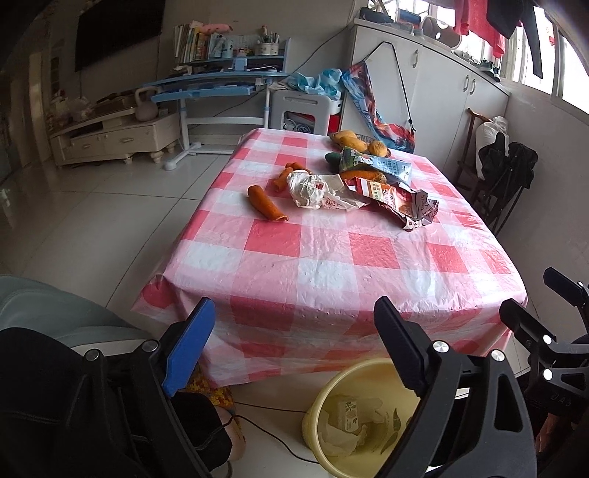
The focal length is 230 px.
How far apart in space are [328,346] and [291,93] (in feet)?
4.085

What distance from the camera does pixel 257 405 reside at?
1.397ft

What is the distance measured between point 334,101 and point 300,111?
197mm

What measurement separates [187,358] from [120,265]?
85.6 centimetres

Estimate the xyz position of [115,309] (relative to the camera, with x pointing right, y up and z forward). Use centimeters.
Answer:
(-57.4, -22.8, 54.3)

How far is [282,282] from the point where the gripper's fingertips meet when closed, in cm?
6.8

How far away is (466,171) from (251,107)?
148.3 cm

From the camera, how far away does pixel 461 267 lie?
0.235 meters

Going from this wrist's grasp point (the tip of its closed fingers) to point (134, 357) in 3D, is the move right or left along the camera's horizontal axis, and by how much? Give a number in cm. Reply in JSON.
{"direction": "left", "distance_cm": 5.6}

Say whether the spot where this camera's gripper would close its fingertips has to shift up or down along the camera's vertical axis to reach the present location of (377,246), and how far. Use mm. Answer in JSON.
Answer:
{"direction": "up", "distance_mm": 26}

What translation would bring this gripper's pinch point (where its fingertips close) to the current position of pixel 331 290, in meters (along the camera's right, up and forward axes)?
(0.034, -0.011, 0.066)

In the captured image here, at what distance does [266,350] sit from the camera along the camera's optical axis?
0.267 meters

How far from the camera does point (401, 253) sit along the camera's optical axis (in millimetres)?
246

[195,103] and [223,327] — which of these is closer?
[223,327]

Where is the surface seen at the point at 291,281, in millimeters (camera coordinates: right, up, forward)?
(-1, -38, 200)

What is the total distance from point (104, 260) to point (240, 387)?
719 millimetres

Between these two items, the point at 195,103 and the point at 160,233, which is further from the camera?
the point at 195,103

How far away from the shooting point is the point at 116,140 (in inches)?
45.25

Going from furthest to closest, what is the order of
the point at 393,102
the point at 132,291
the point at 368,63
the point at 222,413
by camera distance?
1. the point at 393,102
2. the point at 368,63
3. the point at 132,291
4. the point at 222,413

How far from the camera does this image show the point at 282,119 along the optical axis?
120.1 cm

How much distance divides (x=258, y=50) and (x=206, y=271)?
56.49 inches

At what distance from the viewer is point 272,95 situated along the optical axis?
3.645ft

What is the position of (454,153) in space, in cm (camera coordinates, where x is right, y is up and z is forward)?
(110.5, 58.1, 118.0)

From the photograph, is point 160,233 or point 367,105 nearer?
point 160,233

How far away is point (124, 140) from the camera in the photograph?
1155 millimetres

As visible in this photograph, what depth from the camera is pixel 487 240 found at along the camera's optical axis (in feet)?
0.934

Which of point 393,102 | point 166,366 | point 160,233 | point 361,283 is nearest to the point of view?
point 166,366
